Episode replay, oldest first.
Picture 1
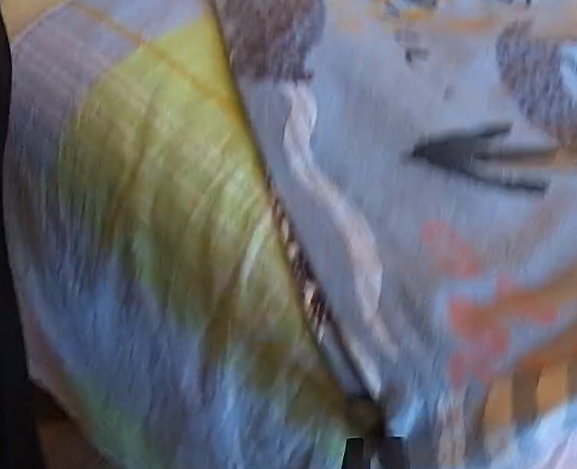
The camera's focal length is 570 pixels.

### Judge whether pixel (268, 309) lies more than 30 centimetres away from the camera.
No.

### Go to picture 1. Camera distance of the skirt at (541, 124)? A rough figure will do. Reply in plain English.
Looking through the camera, the skirt at (541, 124) is about 20 centimetres away.

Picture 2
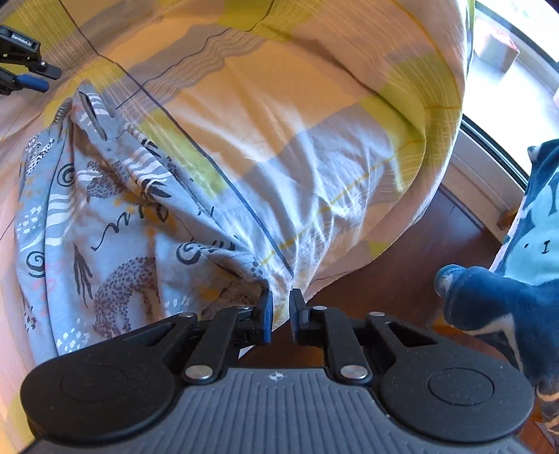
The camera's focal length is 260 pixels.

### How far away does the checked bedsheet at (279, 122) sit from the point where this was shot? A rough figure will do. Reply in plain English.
Relative to the camera, the checked bedsheet at (279, 122) sits at a depth of 23 centimetres.

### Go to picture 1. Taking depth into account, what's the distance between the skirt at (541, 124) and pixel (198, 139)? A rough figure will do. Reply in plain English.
The skirt at (541, 124) and pixel (198, 139) sit about 13 centimetres from each other.

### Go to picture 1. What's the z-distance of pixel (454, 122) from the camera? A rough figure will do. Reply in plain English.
The distance from the camera to pixel (454, 122) comes out to 20 centimetres.

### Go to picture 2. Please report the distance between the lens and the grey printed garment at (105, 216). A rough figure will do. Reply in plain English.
Measured from the camera, the grey printed garment at (105, 216) is 21 centimetres away.

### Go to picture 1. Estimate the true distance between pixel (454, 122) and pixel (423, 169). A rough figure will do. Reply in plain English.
A string stretched from pixel (454, 122) to pixel (423, 169) would measure 3 centimetres.

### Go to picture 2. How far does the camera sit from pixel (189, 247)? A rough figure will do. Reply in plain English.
Pixel (189, 247) has a depth from the camera of 19 centimetres.

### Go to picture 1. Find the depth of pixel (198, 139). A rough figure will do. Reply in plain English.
The estimated depth of pixel (198, 139) from the camera is 20 centimetres.

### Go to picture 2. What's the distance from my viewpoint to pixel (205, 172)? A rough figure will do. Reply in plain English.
The camera is separated from pixel (205, 172) by 22 centimetres.

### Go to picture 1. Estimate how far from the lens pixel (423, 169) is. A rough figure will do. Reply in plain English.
The distance from the camera to pixel (423, 169) is 19 centimetres.

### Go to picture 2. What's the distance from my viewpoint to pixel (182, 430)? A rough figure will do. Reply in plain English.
The photo places pixel (182, 430) at a depth of 4 centimetres.

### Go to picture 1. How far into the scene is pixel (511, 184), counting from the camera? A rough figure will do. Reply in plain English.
The z-distance from the camera to pixel (511, 184) is 18 centimetres.

